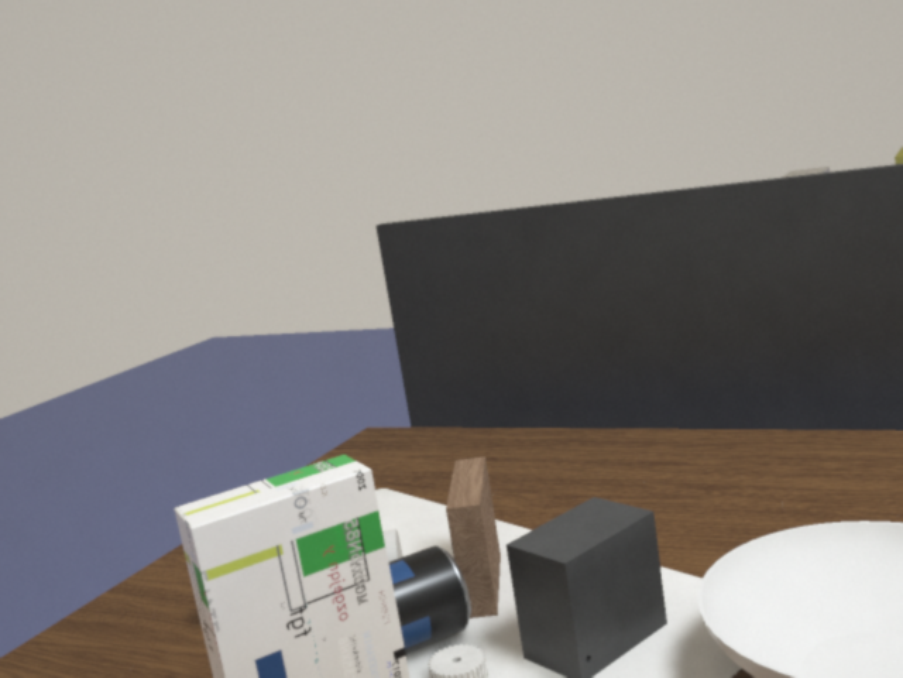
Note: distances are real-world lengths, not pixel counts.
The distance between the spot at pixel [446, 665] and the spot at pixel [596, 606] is 110mm.
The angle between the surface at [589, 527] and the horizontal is 0°.
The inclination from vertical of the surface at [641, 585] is 0°.
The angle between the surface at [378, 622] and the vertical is 0°.
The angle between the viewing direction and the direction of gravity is 78°.
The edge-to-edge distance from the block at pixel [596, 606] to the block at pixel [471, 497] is 60mm.
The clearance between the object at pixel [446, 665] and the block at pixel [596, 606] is 28mm.
